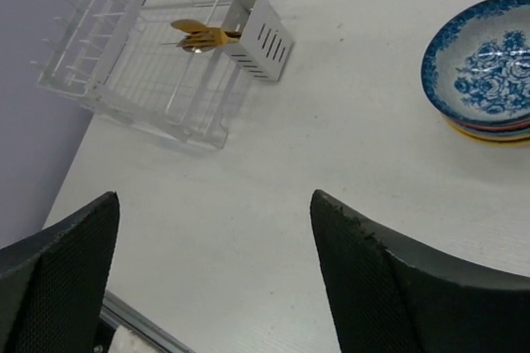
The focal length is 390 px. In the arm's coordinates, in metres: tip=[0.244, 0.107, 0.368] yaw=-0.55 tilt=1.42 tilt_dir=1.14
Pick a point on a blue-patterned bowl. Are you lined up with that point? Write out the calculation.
Blue-patterned bowl: at (480, 60)
Spot straight below the gripper: (422, 293)
Offset right in the image ≈ 0.113 m
Offset up in the image ≈ 0.190 m
Image right, in the arm's axes = (cos(yaw), sin(yaw)) = (cos(-0.55), sin(-0.55)) = (0.853, -0.523)
Image up, in the arm's axes = (-sin(yaw), cos(yaw)) = (0.523, 0.853)
Move = offset right · image right + offset up · image up = 0.113 · (0.853, -0.523) + 0.190 · (0.523, 0.853) = (0.196, 0.103) m
New position = tip + move = (0.244, 0.107) + (0.196, 0.103) = (0.440, 0.210) m
Distance to move = √(0.196² + 0.103²) = 0.221 m
Lined up (within 0.02 m)? 0.221 ≥ 0.02, so no
